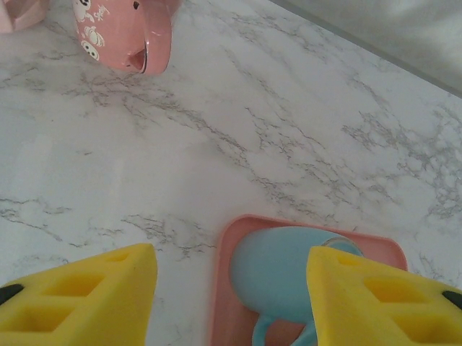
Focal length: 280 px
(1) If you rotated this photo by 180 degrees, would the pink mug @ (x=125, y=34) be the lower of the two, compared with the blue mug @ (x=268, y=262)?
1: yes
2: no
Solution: 1
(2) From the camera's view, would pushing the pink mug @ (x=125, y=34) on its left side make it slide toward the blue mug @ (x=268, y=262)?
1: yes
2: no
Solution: 1
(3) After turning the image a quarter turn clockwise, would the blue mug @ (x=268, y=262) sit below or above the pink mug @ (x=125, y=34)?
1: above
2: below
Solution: 2
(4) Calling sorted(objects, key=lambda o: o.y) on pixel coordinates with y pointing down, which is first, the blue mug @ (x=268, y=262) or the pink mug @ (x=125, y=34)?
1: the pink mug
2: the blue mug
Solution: 1
